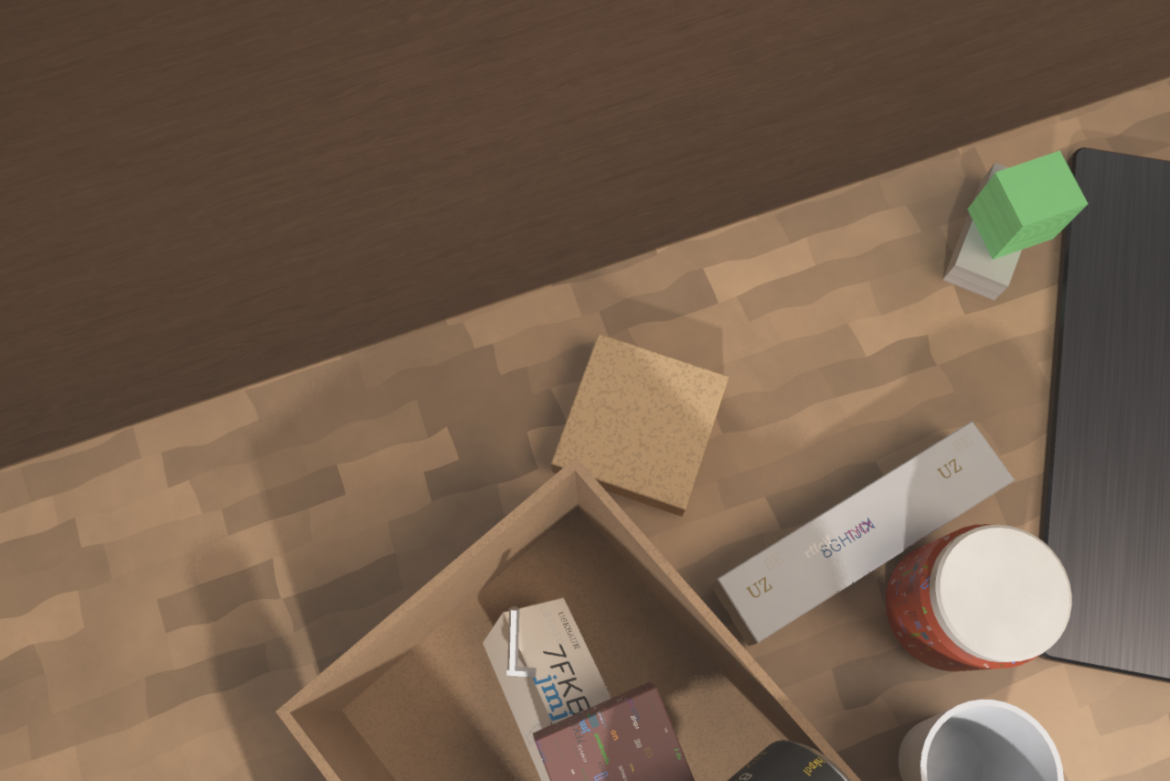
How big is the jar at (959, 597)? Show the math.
Physical span ≈ 11.0 cm
Endpoints: (885, 603), (1070, 590)
Span in the image = √((1070 − 885)² + (603 − 590)²) = 185 px
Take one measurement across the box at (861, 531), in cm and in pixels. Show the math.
Physical span ≈ 4.3 cm
Endpoints: (842, 501), (882, 564)
Span in the image = √((882 − 842)² + (564 − 501)²) = 75 px
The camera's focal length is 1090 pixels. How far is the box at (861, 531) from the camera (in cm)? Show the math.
Distance = focal length × physical span ÷ span in the image = 1090 × 4.3 ÷ 75 = 62.5 cm
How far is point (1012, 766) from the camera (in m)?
0.616
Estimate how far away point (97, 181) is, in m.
1.785
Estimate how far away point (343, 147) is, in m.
1.797
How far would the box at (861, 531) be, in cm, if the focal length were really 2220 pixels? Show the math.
Distance = focal length × physical span ÷ span in the image = 2220 × 4.3 ÷ 75 = 127.3 cm
